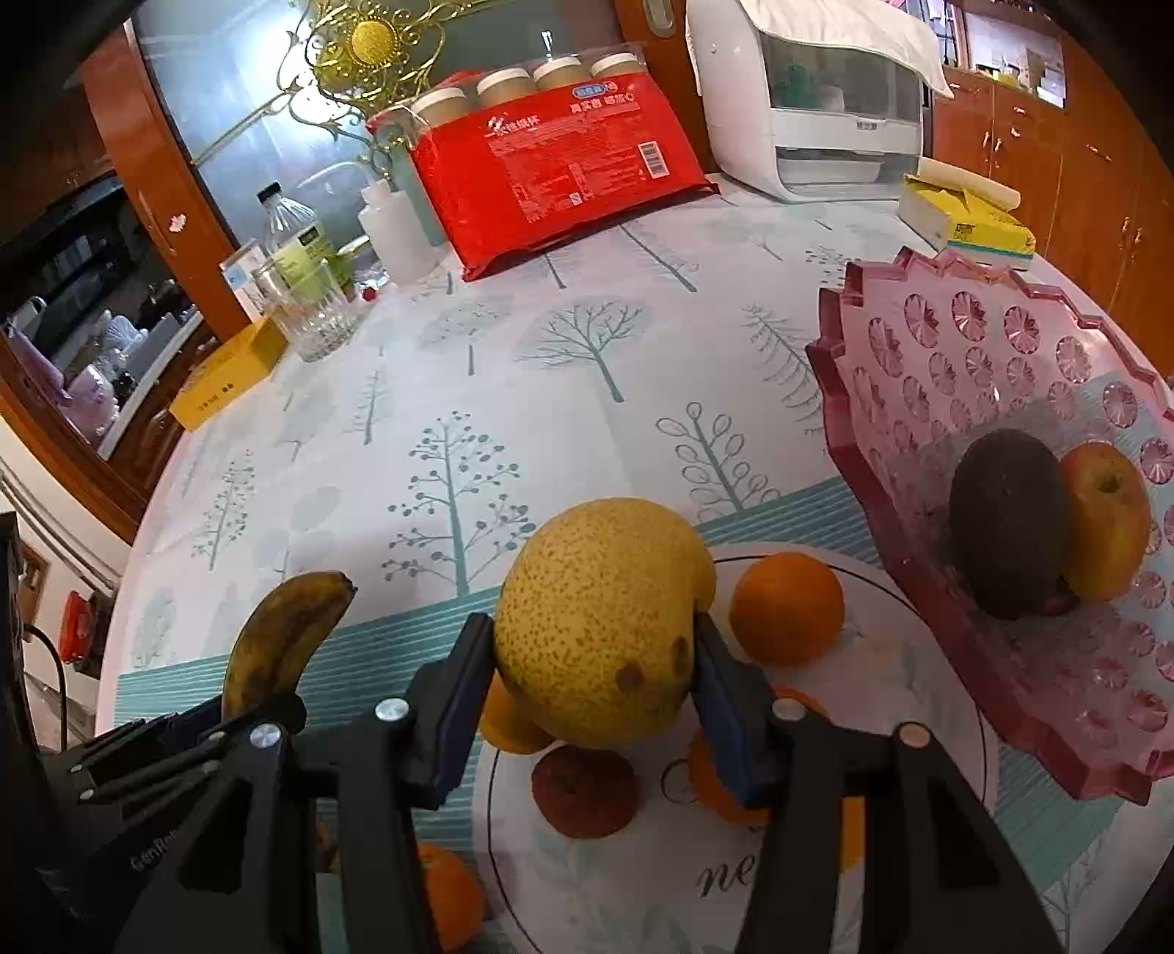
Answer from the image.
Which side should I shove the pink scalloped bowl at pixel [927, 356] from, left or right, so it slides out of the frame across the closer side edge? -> left
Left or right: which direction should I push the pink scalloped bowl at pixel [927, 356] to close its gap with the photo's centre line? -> left
